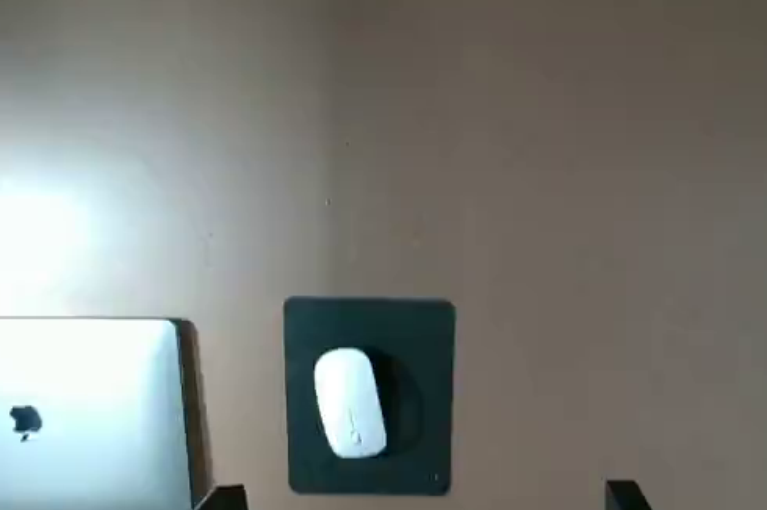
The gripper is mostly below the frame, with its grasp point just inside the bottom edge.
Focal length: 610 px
The TCP must translate sideways to align with the white mouse, by 101 mm to the left.
Looking through the camera, the white mouse is about 569 mm away.
